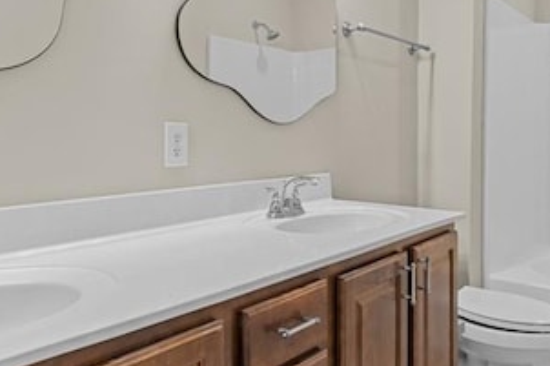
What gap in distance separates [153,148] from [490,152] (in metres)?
1.81

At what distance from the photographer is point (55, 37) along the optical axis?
1288 millimetres

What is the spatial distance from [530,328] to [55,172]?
5.55ft

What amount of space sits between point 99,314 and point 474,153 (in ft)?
6.95

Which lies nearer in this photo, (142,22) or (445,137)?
(142,22)

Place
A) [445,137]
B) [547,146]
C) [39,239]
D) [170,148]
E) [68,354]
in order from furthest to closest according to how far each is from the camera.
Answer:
1. [547,146]
2. [445,137]
3. [170,148]
4. [39,239]
5. [68,354]

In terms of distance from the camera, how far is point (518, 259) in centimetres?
301

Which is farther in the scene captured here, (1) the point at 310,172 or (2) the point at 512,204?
(2) the point at 512,204

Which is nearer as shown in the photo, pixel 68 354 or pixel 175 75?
pixel 68 354

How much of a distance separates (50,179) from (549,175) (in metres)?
3.03

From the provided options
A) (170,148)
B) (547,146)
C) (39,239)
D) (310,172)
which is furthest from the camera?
(547,146)

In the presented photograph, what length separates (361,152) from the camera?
2349 mm

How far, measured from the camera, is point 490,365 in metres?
2.26

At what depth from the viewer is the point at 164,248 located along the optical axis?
1.32m

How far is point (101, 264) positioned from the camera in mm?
1161

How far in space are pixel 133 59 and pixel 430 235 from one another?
0.97 meters

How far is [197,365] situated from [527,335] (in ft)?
5.06

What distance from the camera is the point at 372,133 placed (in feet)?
7.88

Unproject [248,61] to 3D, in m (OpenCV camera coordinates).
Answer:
(-0.08, -0.39, 1.80)

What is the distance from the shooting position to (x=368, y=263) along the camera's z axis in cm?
142

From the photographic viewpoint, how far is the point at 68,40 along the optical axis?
132 cm

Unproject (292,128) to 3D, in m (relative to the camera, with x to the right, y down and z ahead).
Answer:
(0.06, -0.19, 2.00)

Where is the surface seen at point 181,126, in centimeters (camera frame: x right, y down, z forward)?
(-25, -16, 159)
